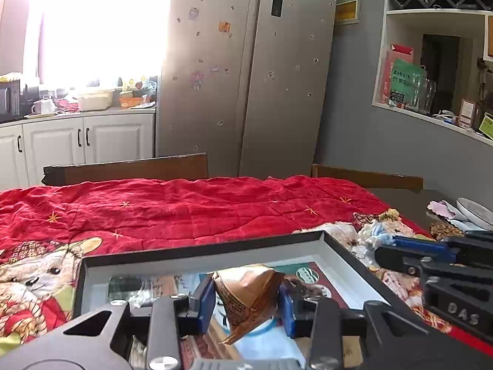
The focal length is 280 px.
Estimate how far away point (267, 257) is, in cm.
35.3
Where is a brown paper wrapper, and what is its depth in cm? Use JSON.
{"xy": [247, 290], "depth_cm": 13.4}
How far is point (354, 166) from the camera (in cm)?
137.8
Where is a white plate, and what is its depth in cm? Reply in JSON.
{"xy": [477, 214], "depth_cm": 62.4}
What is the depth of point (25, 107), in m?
1.252
